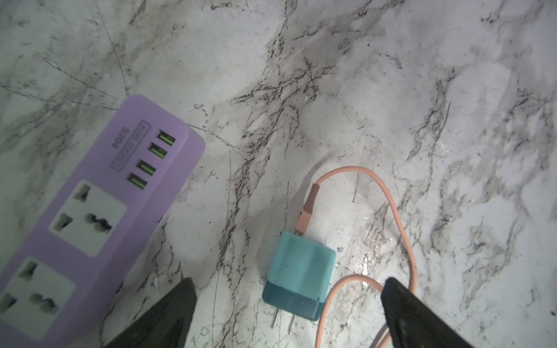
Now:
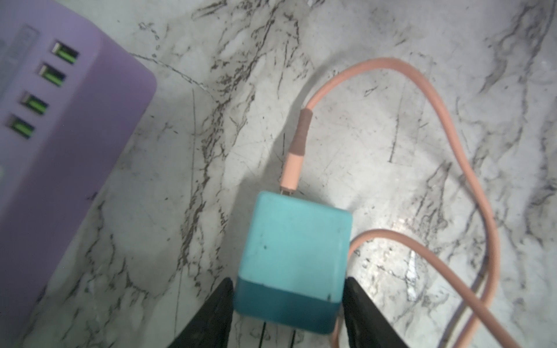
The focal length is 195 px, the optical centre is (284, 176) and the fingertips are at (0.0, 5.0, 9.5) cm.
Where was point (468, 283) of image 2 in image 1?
[398, 278]
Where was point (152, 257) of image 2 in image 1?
[199, 261]
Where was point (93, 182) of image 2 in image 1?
[162, 211]
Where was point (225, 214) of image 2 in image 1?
[249, 233]
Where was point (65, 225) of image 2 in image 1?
[144, 239]
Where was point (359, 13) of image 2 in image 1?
[335, 108]
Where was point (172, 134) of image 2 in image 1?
[215, 179]
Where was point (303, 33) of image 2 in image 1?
[301, 118]
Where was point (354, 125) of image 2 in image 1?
[332, 178]
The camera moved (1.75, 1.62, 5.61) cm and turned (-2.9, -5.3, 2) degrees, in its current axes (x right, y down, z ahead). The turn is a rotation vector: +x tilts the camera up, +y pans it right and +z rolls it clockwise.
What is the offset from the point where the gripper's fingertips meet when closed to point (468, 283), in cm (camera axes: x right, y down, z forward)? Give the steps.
Match in image 1: (398, 278)
Lens distortion: small
Without the rotation = (398, 278) rotated by (2.9, 5.3, -2) degrees = (424, 267)
Disparity in x = 424 − 468 = -44 px
Pixels from centre = 424 − 284 = 140 px
Depth = (focal length × move right − pixels from centre × move ahead) ÷ disparity = (195 × 1.75 − 140 × 5.61) ÷ (-44) = (341.25 − 785.4) ÷ (-44) = -444.15 ÷ (-44) = 10.1 cm
Right of the camera ≈ 9.6 cm
Down from the camera ≈ 5.2 cm
Offset = (right, down, depth) − fingertips = (9.6, 5.2, 10.1) − (0.0, 5.0, 9.5) = (9.6, 0.2, 0.6) cm
Between the fingers? no
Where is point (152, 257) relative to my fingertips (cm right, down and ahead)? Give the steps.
Match in image 1: (199, 261)
Lens distortion: small
Without the rotation = (199, 261) rotated by (2.9, 5.3, -2) degrees = (224, 249)
Disparity in x = 224 − 152 = 72 px
Pixels from centre = 224 − 284 = -60 px
Depth = (focal length × move right − pixels from centre × move ahead) ÷ disparity = (195 × 1.75 − (-60) × 5.61) ÷ 72 = (341.25 − (-336.6)) ÷ 72 = 677.85 ÷ 72 = 9.4 cm
Right of the camera ≈ -6.4 cm
Down from the camera ≈ 3.6 cm
Offset = (right, down, depth) − fingertips = (-6.4, 3.6, 9.4) − (0.0, 5.0, 9.5) = (-6.4, -1.4, -0.1) cm
Between the fingers? no
